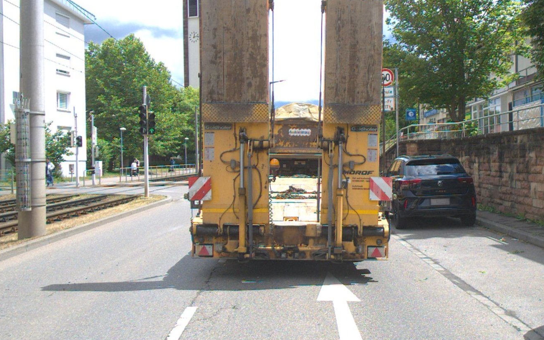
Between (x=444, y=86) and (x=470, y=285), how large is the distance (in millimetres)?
17679

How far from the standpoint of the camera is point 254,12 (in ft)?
27.0

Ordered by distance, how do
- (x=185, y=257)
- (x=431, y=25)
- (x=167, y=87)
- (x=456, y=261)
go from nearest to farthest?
(x=456, y=261) < (x=185, y=257) < (x=431, y=25) < (x=167, y=87)

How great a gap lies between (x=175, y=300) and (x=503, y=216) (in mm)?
9622

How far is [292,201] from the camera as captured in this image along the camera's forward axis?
33.2ft

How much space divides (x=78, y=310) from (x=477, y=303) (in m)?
4.17

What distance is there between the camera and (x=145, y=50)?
65.8 meters

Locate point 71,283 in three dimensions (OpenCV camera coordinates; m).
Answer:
(-2.48, 1.34, 8.47)

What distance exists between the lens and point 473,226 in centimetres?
1446

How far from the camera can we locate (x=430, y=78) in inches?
977

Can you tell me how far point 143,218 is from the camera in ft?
57.0

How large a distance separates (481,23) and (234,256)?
21573 millimetres

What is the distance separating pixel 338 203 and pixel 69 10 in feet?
160

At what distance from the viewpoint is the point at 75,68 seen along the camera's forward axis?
177ft

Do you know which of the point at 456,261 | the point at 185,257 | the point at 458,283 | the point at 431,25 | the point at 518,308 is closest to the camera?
the point at 518,308

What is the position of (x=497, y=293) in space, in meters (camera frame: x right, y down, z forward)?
(2.58, 1.35, 7.54)

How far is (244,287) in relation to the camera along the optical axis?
8.10m

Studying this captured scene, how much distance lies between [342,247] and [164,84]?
59.4m

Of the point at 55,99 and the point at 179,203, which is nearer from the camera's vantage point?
the point at 179,203

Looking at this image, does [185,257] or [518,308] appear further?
[185,257]

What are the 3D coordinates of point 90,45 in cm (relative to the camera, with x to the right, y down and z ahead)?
(-1790, -1176, 6703)

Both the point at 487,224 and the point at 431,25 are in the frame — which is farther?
the point at 431,25

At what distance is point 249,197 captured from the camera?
27.4 ft
